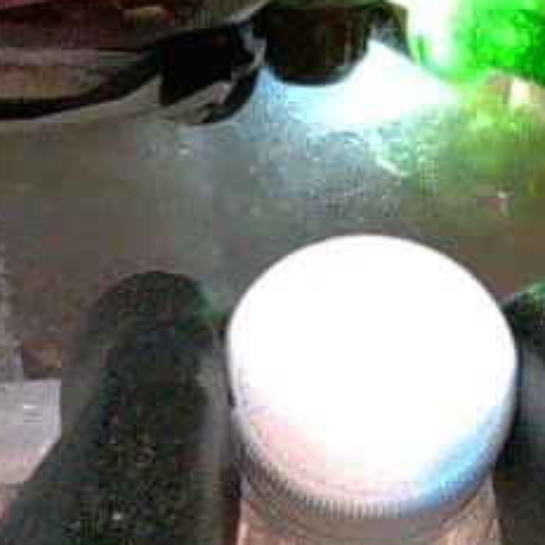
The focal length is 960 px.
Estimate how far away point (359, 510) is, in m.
0.083
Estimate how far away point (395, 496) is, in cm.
8.3
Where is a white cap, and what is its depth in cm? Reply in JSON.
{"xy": [369, 350], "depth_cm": 8.8}
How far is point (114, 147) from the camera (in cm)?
44.8
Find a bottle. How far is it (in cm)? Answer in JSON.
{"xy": [473, 27], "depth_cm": 49.0}
